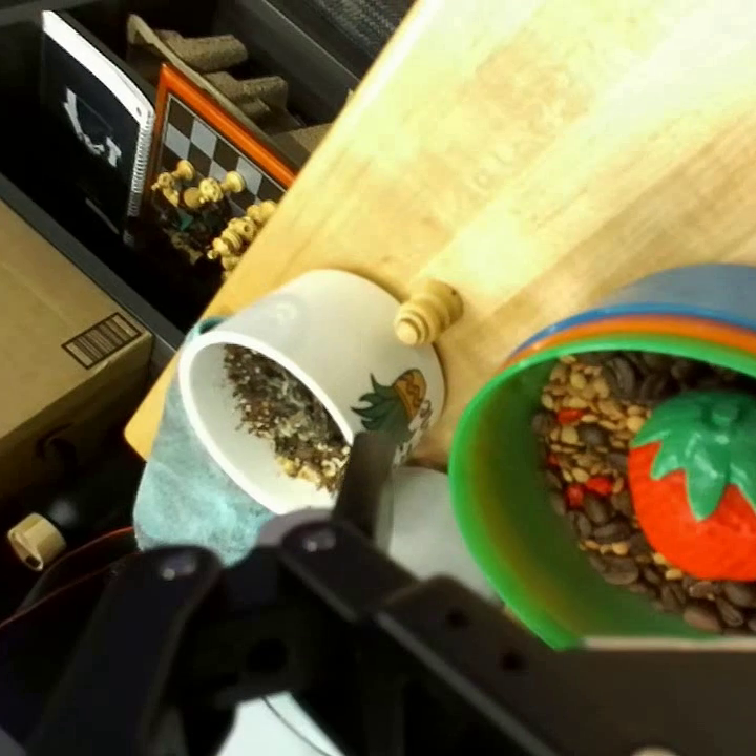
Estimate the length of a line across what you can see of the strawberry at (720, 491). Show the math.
True size ~ 4.6 cm
Edges: (717, 579), (725, 391)
Apparent size = sqrt((725 - 717)**2 + (579 - 391)**2) = 188 px
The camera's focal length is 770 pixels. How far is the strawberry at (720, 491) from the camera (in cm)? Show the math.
Depth = focal length * true size / apparent size = 770 * 4.6 / 188 = 18.8 cm
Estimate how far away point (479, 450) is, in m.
0.21
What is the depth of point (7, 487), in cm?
83.2
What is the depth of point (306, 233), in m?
0.28
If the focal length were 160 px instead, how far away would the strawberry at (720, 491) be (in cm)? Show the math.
Depth = focal length * true size / apparent size = 160 * 4.6 / 188 = 3.9 cm
